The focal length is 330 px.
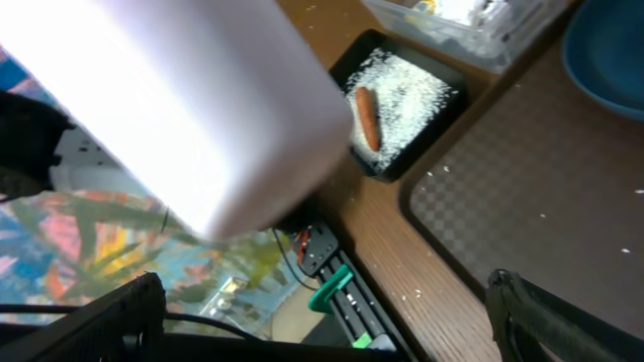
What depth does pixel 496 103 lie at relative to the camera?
0.417 metres

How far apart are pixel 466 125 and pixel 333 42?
1.374ft

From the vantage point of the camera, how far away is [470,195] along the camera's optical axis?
0.393 meters

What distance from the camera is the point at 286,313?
5.048 ft

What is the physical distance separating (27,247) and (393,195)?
1.084m

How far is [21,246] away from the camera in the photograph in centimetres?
93.1

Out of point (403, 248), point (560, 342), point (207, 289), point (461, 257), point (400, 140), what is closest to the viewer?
point (560, 342)

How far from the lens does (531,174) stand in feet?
1.178

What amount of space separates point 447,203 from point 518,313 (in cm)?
34.3

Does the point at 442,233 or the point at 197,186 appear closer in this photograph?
the point at 197,186

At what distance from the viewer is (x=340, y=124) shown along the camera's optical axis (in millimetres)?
84

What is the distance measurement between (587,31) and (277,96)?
1.419ft

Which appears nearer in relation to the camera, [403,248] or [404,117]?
[403,248]

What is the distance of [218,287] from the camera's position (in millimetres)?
1386

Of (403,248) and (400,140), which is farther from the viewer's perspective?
(400,140)

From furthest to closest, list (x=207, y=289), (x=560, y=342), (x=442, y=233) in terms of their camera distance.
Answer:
(x=207, y=289) > (x=442, y=233) > (x=560, y=342)

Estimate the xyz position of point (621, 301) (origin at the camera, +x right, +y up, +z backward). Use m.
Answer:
(0.250, -0.101, -0.275)

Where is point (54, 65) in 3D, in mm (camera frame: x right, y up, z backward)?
(-60, 26, -72)

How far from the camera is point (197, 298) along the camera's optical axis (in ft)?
4.488

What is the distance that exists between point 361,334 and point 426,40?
0.443 meters

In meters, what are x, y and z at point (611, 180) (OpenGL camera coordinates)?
(0.275, 0.001, -0.311)

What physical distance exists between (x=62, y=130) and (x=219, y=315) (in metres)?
1.325

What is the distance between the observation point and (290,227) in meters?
0.517
